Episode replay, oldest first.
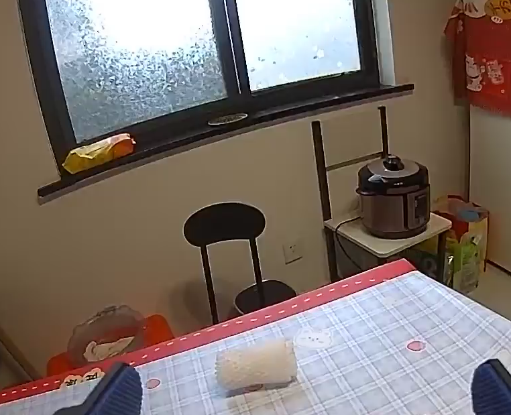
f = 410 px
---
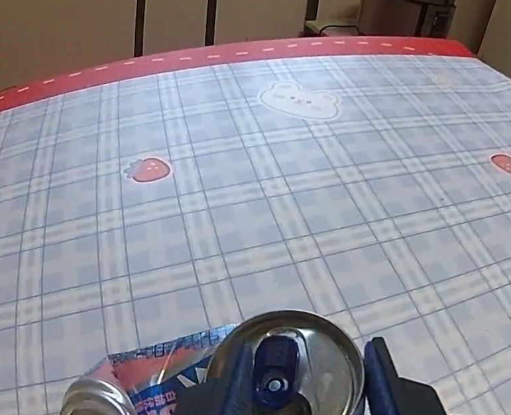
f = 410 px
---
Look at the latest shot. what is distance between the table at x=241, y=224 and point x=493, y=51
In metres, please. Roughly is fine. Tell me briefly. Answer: Straight-line distance, the table at x=241, y=224 to point x=493, y=51: 1.7 metres.
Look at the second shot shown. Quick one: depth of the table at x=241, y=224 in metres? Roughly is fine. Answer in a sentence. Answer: The table at x=241, y=224 has a depth from the camera of 0.2 metres.
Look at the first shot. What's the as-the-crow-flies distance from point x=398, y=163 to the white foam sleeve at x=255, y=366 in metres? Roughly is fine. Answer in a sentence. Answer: In the real scene, point x=398, y=163 and the white foam sleeve at x=255, y=366 are separated by 1.1 metres, point to point.
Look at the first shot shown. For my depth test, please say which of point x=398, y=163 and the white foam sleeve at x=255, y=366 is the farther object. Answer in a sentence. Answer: Looking at point x=398, y=163 and the white foam sleeve at x=255, y=366, the one further back is point x=398, y=163.
